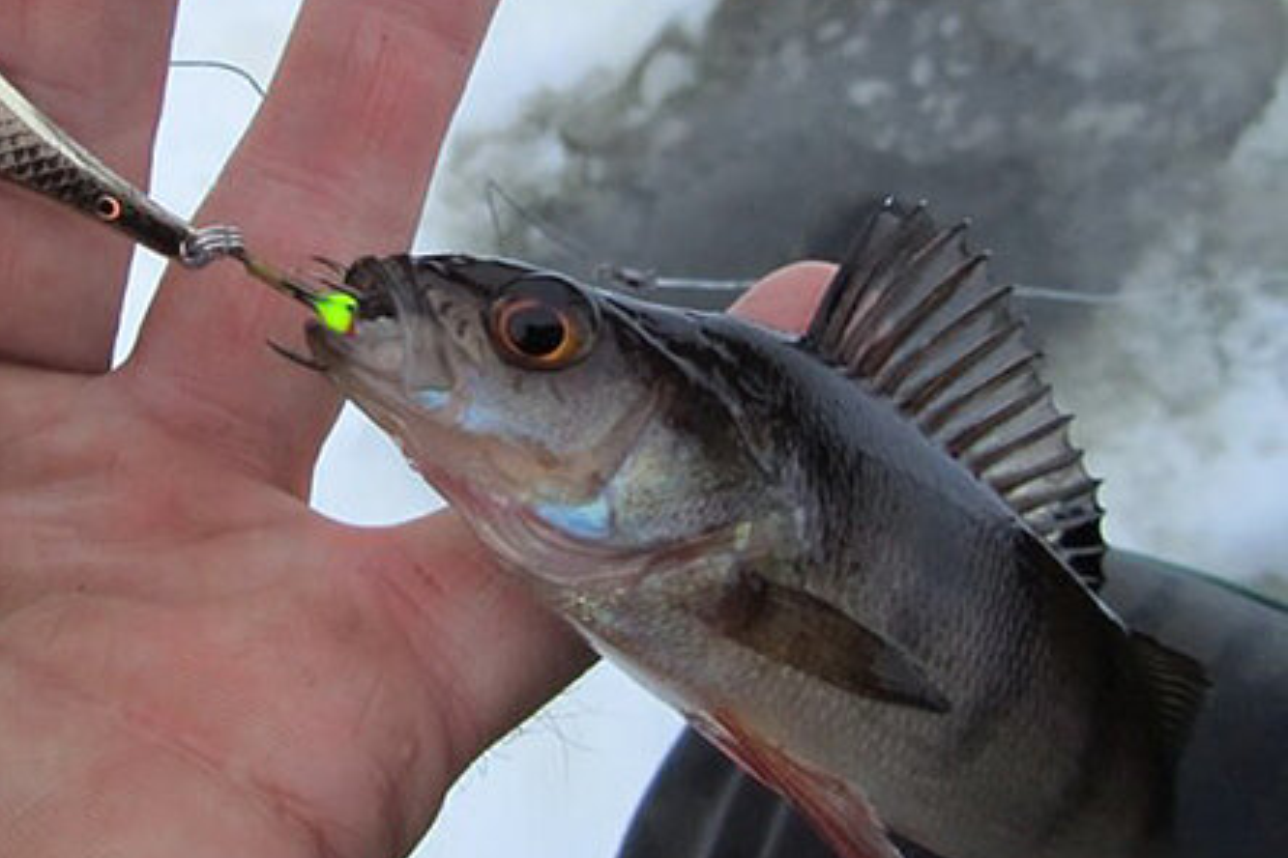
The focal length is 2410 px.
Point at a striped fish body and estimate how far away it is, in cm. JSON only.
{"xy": [807, 537], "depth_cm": 20.1}
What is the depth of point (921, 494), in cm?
20.4
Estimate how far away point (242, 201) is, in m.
0.23
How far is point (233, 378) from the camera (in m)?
0.22
